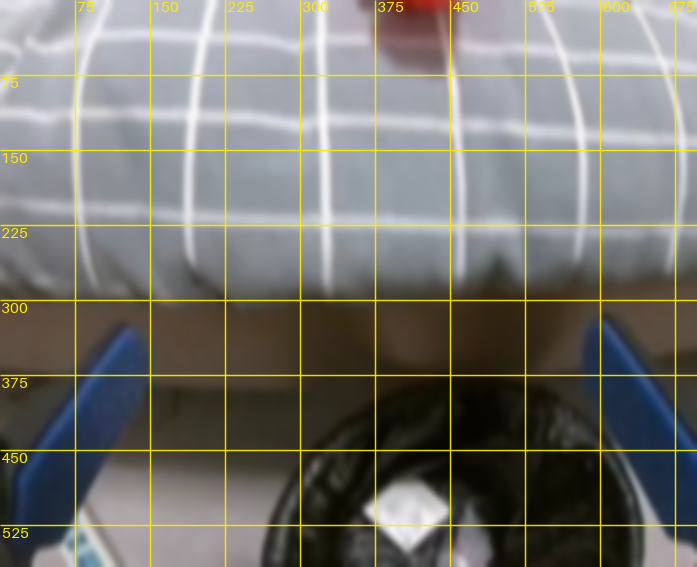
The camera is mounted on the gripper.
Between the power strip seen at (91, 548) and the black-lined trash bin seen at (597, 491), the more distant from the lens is the power strip.
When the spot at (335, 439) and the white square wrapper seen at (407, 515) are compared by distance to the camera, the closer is the spot at (335, 439).
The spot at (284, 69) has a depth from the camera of 0.191 meters.
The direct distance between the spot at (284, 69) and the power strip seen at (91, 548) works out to 0.613 meters.
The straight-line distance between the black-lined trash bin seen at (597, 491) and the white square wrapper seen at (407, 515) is 0.239 meters.
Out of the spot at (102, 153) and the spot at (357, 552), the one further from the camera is the spot at (357, 552).
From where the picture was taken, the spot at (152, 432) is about 0.637 meters away.
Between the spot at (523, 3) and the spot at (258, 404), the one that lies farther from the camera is the spot at (258, 404).
